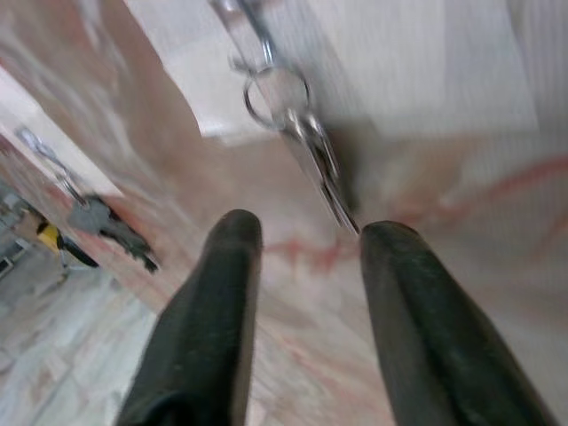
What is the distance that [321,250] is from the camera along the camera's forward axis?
146 mm

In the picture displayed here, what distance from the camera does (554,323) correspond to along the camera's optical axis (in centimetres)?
10.8

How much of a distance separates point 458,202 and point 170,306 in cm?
7.6

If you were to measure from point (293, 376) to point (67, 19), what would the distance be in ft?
1.076

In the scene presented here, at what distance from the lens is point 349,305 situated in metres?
0.170

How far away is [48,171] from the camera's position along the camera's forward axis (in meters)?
0.270

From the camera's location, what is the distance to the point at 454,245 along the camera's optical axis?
10.6 centimetres

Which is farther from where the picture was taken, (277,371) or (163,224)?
(277,371)

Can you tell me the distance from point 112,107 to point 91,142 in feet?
0.157

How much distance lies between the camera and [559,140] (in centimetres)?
7.0

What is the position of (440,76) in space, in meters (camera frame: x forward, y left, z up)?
(0.073, -0.032, 0.028)

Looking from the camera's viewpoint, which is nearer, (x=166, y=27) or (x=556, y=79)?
(x=556, y=79)

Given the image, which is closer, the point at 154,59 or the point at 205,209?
the point at 154,59

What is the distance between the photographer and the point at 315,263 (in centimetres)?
15.7

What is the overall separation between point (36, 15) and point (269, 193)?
110 mm

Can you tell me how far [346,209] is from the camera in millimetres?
119

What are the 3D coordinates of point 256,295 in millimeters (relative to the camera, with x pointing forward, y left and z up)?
(78, 6, -18)

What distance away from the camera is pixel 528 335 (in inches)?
4.66

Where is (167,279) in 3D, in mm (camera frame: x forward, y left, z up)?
(319, 107, -59)

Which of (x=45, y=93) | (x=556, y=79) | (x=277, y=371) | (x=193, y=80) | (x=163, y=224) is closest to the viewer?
(x=556, y=79)

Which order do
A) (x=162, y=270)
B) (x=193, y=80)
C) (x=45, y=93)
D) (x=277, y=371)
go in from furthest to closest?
(x=277, y=371)
(x=162, y=270)
(x=45, y=93)
(x=193, y=80)

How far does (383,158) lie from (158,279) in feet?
0.964

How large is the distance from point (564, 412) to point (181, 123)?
0.190 meters
